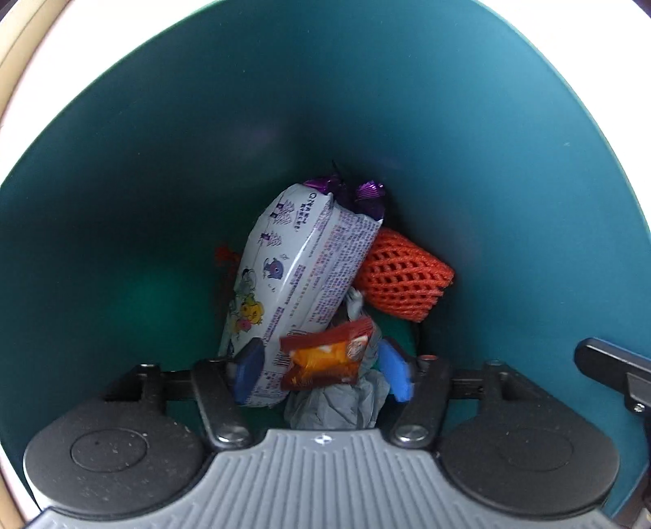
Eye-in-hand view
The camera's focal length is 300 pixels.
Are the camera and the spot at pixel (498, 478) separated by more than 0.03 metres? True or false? true
